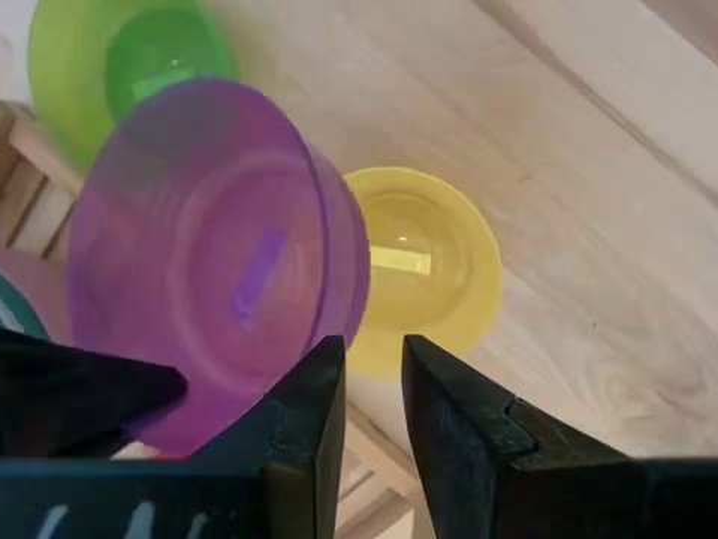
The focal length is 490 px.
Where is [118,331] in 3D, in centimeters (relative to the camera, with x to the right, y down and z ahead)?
(-9.3, 2.4, 18.2)

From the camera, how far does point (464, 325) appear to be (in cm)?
27.8

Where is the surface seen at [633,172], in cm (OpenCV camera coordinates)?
(14.7, -5.2, 26.5)

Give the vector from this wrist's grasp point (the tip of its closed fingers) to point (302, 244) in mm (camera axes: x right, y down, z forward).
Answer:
(-26, -29, 68)

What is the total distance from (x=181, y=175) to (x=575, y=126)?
205 millimetres

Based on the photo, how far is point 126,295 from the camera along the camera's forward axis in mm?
186

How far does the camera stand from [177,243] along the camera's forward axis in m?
0.193

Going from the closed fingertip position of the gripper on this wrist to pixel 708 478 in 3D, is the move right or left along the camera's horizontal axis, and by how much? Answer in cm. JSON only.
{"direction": "right", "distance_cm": 2.0}

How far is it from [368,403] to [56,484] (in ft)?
1.008

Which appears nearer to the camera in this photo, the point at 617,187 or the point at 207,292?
the point at 207,292

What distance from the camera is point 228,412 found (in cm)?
17.3

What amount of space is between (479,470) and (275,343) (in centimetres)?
12.4

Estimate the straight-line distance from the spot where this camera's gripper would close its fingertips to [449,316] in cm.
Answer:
19.6

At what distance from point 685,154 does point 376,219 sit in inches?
6.56

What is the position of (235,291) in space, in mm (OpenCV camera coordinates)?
(-49, 9, 191)

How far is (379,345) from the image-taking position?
299mm

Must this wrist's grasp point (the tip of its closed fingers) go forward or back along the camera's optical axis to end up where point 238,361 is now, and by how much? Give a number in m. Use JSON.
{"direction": "forward", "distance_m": 0.077}

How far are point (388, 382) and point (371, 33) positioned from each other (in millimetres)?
213

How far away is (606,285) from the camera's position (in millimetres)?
283

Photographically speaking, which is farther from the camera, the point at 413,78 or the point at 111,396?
the point at 413,78

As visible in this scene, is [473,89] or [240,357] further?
[473,89]

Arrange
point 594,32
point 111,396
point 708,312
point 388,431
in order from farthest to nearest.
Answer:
point 388,431 → point 708,312 → point 594,32 → point 111,396

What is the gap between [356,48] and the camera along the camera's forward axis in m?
0.272

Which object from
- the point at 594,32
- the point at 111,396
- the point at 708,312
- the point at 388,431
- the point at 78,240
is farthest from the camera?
the point at 388,431

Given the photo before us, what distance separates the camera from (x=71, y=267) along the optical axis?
175 millimetres

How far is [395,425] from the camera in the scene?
1.087 ft

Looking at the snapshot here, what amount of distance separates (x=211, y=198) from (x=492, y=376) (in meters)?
0.210
